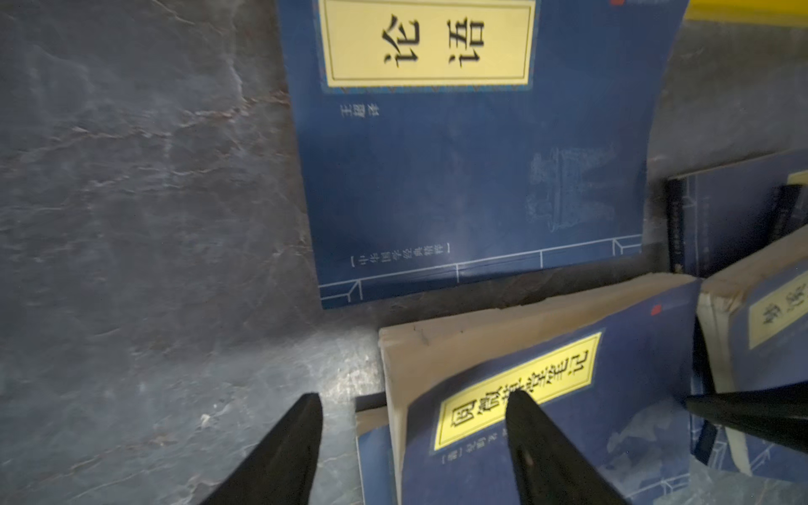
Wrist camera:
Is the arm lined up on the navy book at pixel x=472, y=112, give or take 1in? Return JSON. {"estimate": false}
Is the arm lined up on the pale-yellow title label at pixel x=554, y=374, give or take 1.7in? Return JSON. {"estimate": false}
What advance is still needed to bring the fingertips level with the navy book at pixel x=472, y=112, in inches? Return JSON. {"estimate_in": 3.2}
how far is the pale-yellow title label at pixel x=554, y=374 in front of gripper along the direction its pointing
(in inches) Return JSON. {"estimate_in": 1.1}
